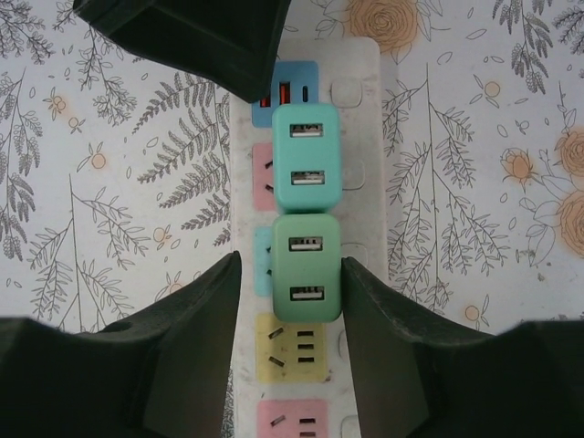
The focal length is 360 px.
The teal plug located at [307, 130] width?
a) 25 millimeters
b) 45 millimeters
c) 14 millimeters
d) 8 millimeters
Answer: a) 25 millimeters
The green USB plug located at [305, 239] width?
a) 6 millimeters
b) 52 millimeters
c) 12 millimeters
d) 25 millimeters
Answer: d) 25 millimeters
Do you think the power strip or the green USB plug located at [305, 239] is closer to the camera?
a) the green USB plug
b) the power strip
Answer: a) the green USB plug
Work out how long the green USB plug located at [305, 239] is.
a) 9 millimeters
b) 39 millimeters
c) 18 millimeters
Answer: b) 39 millimeters
